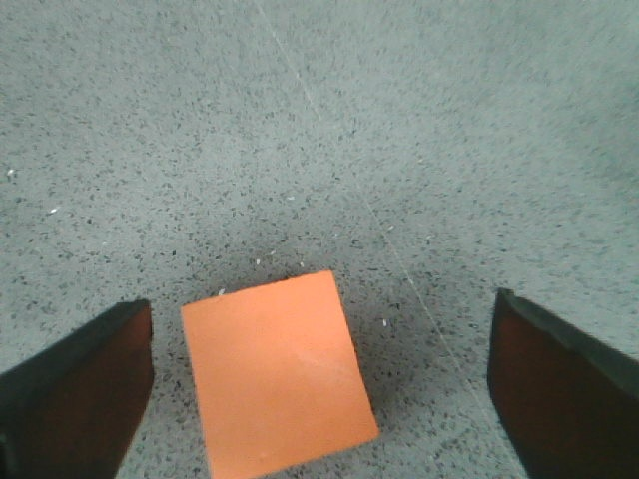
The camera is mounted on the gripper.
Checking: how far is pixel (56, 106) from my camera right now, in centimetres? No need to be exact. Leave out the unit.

28

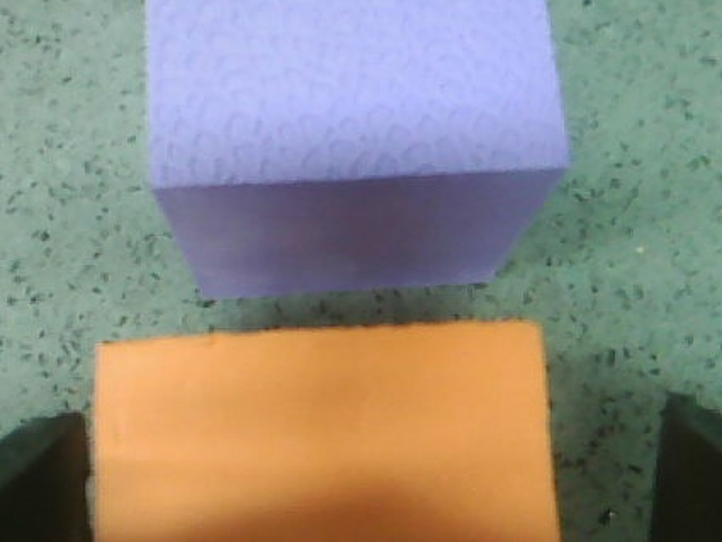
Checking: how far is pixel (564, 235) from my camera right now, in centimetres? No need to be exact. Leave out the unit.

18

